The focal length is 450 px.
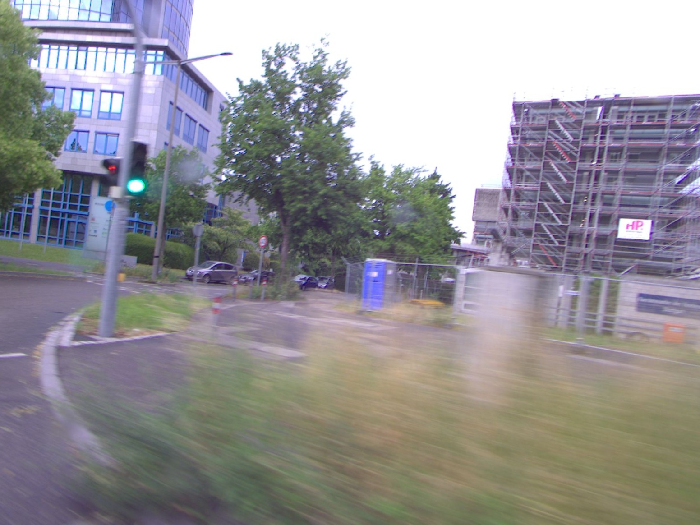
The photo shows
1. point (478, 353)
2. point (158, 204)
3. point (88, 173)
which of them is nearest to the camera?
point (478, 353)

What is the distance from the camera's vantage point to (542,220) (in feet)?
169

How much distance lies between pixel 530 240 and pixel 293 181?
131 ft

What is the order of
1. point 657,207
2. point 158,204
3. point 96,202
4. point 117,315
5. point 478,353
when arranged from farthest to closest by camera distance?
point 657,207
point 96,202
point 158,204
point 117,315
point 478,353

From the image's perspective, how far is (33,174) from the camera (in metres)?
14.4

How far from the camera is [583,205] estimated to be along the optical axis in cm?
4959

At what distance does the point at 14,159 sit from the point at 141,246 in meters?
21.5

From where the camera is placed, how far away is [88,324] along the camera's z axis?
7706 millimetres

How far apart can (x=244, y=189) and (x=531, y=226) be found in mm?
39409

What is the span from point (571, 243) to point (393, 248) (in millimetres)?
27129

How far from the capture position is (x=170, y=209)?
26976 millimetres

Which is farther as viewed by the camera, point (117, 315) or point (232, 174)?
point (232, 174)

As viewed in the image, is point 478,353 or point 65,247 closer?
point 478,353

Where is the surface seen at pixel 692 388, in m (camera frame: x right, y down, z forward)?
(1.68, 0.60, 2.28)

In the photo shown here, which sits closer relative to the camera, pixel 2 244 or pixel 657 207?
pixel 2 244

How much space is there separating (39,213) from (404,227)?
33608 millimetres

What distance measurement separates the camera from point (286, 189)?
20078 mm

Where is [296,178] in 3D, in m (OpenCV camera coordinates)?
(-2.37, -3.48, 19.33)

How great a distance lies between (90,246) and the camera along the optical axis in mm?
32711

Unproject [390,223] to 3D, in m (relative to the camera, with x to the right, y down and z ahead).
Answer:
(2.89, -2.72, 32.43)

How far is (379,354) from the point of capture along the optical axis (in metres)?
8.07

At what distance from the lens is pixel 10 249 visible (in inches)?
1278

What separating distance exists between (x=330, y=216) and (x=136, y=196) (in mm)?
14393
